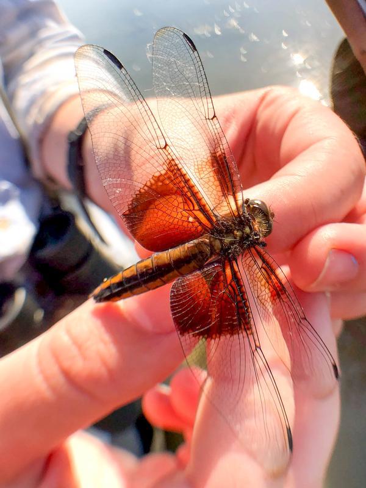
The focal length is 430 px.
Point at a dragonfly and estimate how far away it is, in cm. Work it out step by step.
Position in the image: (200, 240)
Edges: (102, 48), (288, 457)
Apparent span = sqrt((288 - 102)^2 + (457 - 48)^2) = 449 px
True span ≈ 6.9 cm
Distance = focal length * true span / apparent span = 430 * 6.9 / 449 = 6.6 cm
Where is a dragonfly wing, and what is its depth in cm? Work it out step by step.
Position in the image: (232, 360)
Edges: (196, 272), (280, 470)
Apparent span = sqrt((280 - 196)^2 + (470 - 272)^2) = 215 px
True span ≈ 3.0 cm
Distance = focal length * true span / apparent span = 430 * 3.0 / 215 = 6.0 cm
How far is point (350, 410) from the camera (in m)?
0.090
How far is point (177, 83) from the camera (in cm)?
6.9
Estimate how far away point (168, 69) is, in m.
0.069
